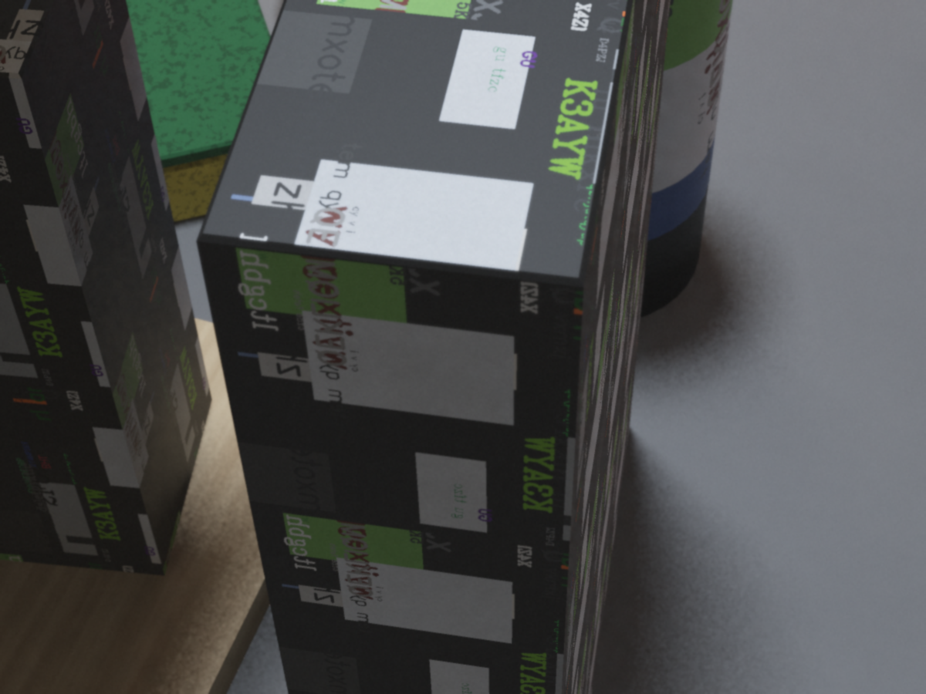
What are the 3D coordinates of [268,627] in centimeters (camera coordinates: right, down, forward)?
(-5.9, 8.6, 53.3)

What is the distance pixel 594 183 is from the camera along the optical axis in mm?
229

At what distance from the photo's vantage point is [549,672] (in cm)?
29.8

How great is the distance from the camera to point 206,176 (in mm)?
625

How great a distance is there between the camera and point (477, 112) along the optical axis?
0.781 feet

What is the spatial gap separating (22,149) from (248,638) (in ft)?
0.637

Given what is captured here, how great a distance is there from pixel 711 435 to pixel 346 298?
0.361m

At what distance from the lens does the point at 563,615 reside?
282 mm

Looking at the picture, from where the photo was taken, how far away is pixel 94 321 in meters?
0.435

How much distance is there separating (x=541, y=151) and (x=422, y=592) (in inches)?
3.37

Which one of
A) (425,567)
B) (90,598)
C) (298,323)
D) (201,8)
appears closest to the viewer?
(298,323)

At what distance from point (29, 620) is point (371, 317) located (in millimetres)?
321

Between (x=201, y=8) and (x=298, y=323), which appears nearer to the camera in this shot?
(x=298, y=323)

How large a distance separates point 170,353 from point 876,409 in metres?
0.235

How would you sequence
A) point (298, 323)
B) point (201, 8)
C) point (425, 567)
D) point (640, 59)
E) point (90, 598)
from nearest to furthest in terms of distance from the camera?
point (298, 323), point (425, 567), point (640, 59), point (90, 598), point (201, 8)

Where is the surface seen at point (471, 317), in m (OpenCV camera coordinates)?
(0.001, -0.004, 0.227)

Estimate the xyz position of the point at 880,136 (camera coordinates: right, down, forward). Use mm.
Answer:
(158, -80, 661)

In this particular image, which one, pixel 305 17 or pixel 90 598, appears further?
pixel 90 598

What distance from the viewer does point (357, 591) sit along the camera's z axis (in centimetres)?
28.8

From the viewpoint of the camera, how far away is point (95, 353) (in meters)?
0.443

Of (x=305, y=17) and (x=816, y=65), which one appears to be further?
(x=816, y=65)

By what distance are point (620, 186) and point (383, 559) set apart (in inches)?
2.82

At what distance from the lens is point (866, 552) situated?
1.790ft
